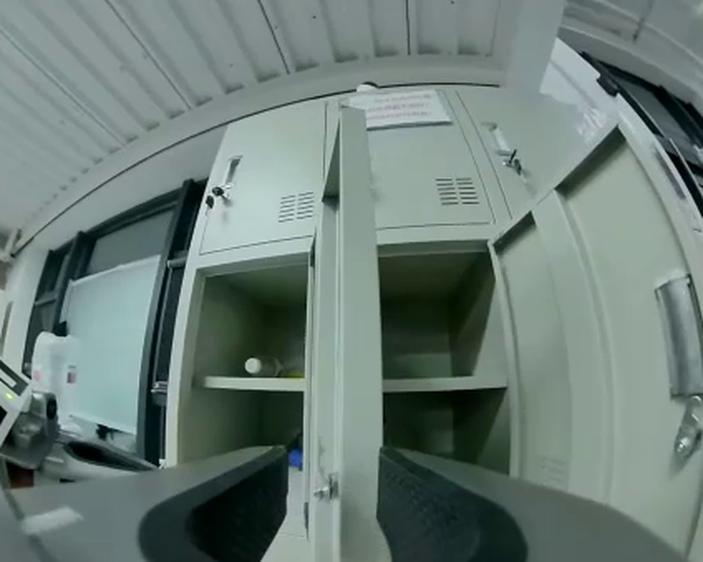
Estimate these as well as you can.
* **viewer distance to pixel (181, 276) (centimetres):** 141.8
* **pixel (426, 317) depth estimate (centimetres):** 75.3
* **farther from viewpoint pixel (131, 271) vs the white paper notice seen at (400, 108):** pixel (131, 271)
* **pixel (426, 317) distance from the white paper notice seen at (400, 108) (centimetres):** 56.1
